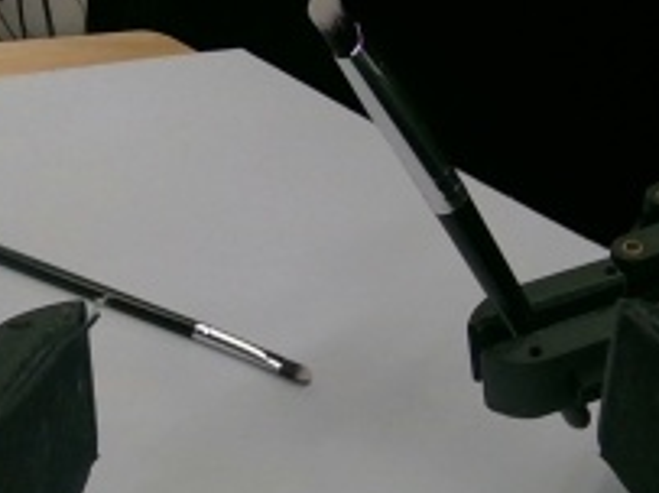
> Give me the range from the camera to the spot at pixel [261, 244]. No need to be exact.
38 cm.
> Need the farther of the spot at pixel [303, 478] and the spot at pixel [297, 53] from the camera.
The spot at pixel [297, 53].
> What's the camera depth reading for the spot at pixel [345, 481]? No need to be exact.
26 cm.
